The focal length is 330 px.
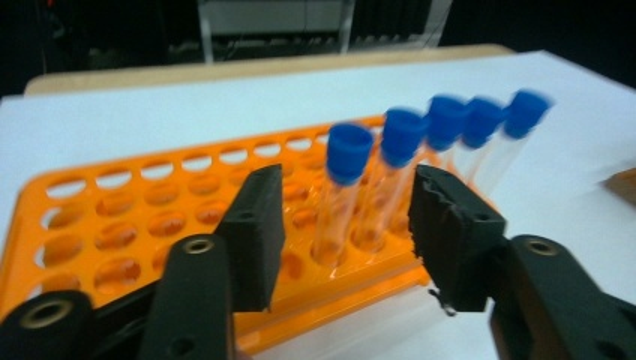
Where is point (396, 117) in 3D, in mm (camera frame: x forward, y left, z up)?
(120, -29, 23)

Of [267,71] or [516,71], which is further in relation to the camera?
[516,71]

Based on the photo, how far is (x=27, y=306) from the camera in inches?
2.20

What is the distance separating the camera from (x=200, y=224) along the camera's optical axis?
16.5 cm

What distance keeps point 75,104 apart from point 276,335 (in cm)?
31.2

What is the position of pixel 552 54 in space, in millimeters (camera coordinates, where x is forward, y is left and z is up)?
(1049, -762, 409)

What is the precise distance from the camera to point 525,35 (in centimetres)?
112.6

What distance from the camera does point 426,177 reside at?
94 millimetres

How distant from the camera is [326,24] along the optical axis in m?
1.79

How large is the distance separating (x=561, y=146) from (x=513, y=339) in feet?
1.24

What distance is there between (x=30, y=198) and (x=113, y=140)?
130 millimetres

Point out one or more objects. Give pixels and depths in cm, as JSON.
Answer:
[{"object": "orange rack", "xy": [96, 225], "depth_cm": 15.7}, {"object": "blue-capped tube", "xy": [339, 192], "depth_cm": 13.2}]

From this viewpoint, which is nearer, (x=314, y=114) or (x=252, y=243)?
(x=252, y=243)

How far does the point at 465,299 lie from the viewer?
0.08m

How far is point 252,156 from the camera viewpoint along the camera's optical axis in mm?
209

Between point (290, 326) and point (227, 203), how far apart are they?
0.07 meters

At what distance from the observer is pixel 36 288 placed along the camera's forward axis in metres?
0.13

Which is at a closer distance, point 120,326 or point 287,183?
point 120,326
